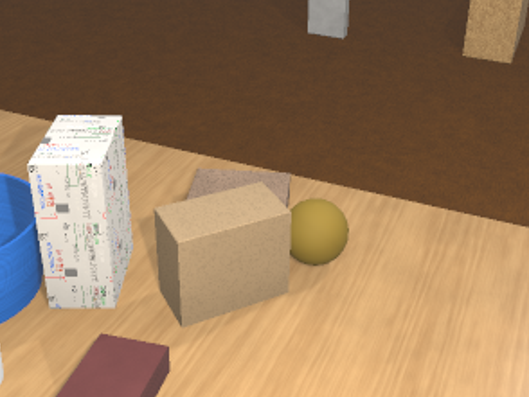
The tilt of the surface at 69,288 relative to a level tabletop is 90°.
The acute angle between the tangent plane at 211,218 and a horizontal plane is 0°.
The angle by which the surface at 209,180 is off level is 0°.
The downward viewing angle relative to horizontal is 32°.
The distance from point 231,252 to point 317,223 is 9.8 centimeters.
